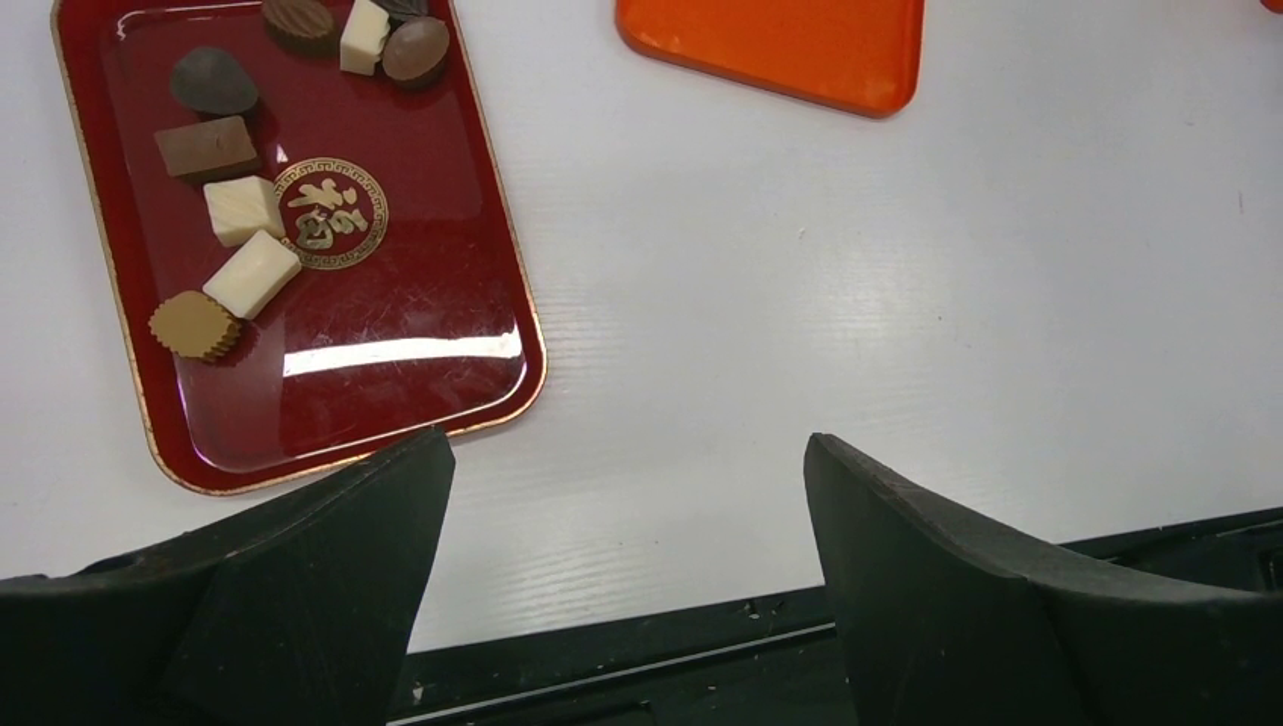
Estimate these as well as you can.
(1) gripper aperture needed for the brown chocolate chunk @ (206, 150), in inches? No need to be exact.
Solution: 1
